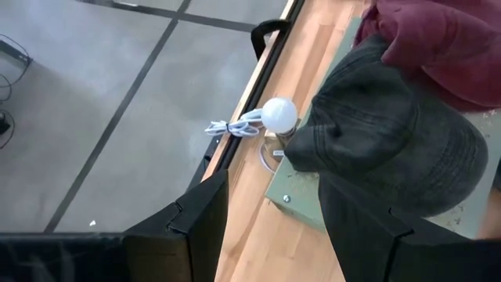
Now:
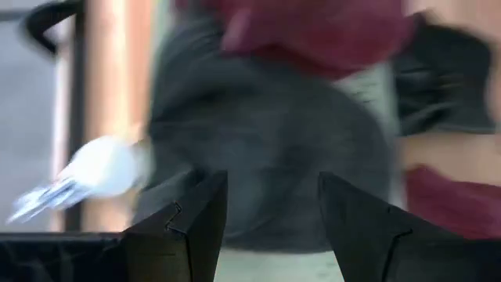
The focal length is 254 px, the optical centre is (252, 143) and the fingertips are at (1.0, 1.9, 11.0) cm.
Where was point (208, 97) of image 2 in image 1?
[364, 88]
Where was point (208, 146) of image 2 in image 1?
[349, 118]
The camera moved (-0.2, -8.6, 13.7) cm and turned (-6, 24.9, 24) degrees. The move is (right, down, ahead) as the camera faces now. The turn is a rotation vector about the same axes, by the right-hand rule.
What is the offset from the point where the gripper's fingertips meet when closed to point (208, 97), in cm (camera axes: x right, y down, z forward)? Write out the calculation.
In image 1: (364, 88)
Lens distortion: small
Corrected for the turn = (364, 88) rotated by (6, -24.9, -24) degrees = (216, 47)
Parallax in y = 47 − 97 = -50 px
Pixels from centre = 47 − 143 = -96 px
Depth = (focal length × move down − pixels from centre × move ahead) ÷ parallax = (254 × (-8.6) − (-96) × 13.7) ÷ (-50) = (-2184.4 − (-1315.2)) ÷ (-50) = -869.2 ÷ (-50) = 17.4 cm
Right of the camera = (x − centre x) × depth ÷ focal length = (208 − 252) × 17.4 ÷ 254 = -3.0 cm
Down from the camera = (y − centre y) × depth ÷ focal length = (97 − 143) × 17.4 ÷ 254 = -3.2 cm
Offset = (right, down, depth) − fingertips = (-3.0, -3.2, 17.4) − (1.0, 1.9, 11.0) = (-4.0, -5.1, 6.4) cm
Between the fingers? no
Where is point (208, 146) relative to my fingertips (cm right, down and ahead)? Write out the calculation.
In image 1: (349, 118)
Lens distortion: small
Corrected for the turn = (349, 118) rotated by (6, -24.9, -24) degrees = (215, 79)
Parallax in y = 79 − 146 = -67 px
Pixels from centre = 79 − 143 = -64 px
Depth = (focal length × move down − pixels from centre × move ahead) ÷ parallax = (254 × (-8.6) − (-64) × 13.7) ÷ (-67) = (-2184.4 − (-876.8)) ÷ (-67) = -1307.6 ÷ (-67) = 19.5 cm
Right of the camera = (x − centre x) × depth ÷ focal length = (208 − 252) × 19.5 ÷ 254 = -3.4 cm
Down from the camera = (y − centre y) × depth ÷ focal length = (146 − 143) × 19.5 ÷ 254 = 0.2 cm
Offset = (right, down, depth) − fingertips = (-3.4, 0.2, 19.5) − (1.0, 1.9, 11.0) = (-4.4, -1.7, 8.5) cm
Between the fingers? no
